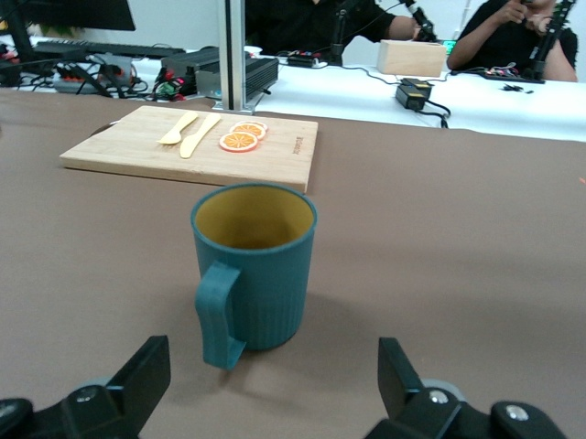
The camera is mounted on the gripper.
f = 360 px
**Question:** Is the cup located at (x=257, y=275) sitting left or right of the fingertips? Format: JSON
**Answer:** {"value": "left"}

**Question:** Which vertical adjustment, up or down in the camera picture, aims the jaws straight at the cup located at (x=257, y=275)? Format: JSON
**Answer:** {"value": "up"}

**Question:** What's the forward offset of the cup located at (x=257, y=275) from the fingertips along the tool axis? (in centimetres) Format: JSON
**Answer:** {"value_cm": 4.9}

